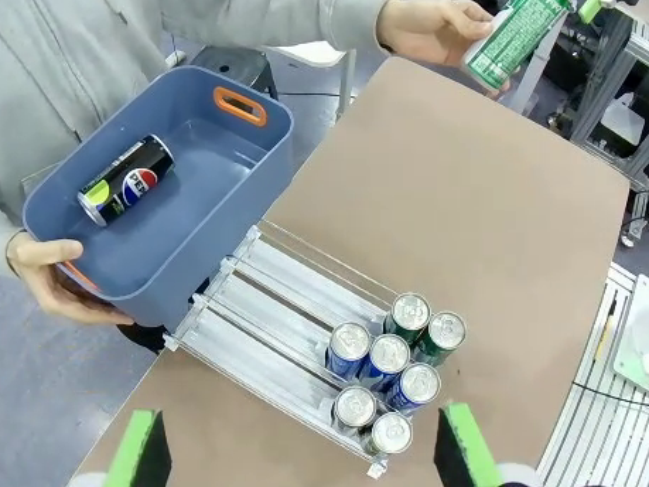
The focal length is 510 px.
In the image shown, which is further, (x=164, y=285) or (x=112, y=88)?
(x=112, y=88)

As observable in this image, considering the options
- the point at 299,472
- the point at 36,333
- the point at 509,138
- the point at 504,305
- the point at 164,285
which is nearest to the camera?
the point at 164,285

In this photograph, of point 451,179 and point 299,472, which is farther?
point 451,179

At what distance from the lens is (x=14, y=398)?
4.947ft

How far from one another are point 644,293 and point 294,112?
1.596 m

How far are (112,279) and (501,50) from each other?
19.30 inches

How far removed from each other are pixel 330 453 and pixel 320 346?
164 mm

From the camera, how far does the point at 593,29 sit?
2517 millimetres

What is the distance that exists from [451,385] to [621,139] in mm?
1645

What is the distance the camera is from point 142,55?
0.635 metres

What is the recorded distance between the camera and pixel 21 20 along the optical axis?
446 mm

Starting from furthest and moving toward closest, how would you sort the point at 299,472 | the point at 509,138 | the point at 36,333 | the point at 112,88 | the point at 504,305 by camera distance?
the point at 36,333 > the point at 509,138 > the point at 504,305 > the point at 299,472 > the point at 112,88

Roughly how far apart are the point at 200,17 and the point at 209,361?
50.6 cm

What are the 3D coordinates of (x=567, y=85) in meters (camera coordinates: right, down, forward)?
(1.237, -0.802, 2.301)

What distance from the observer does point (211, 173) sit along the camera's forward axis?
0.629 metres

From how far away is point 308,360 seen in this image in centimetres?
75.5

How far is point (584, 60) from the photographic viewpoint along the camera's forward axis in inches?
93.41

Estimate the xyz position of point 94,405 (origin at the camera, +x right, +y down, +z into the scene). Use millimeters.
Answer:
(-774, 544, 1533)

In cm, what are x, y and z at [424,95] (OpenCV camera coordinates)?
(21.0, -30.7, 101.8)

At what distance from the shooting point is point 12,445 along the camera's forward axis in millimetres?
1434

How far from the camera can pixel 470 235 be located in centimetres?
87.4

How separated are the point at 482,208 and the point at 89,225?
0.662 meters

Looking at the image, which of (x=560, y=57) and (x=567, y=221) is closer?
(x=567, y=221)
